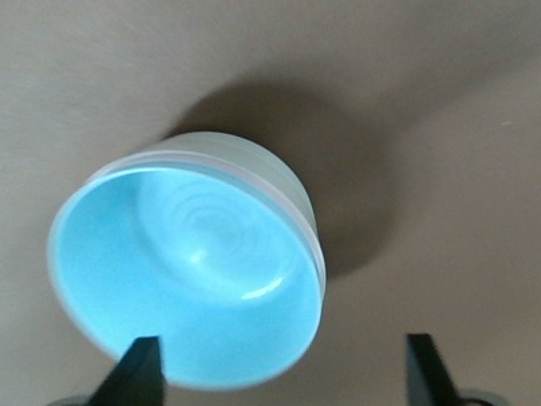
(1) How far does the camera sit from the spot at (x=490, y=134), in centimetres?
Solution: Around 23.6 centimetres
(2) Checking: how far is the spot at (x=64, y=8) from my camera right now, in centimetres?
Solution: Around 24.7 centimetres
(3) Could you estimate how far the spot at (x=427, y=119) is from the camera, in centimetres?
Solution: Around 23.9 centimetres
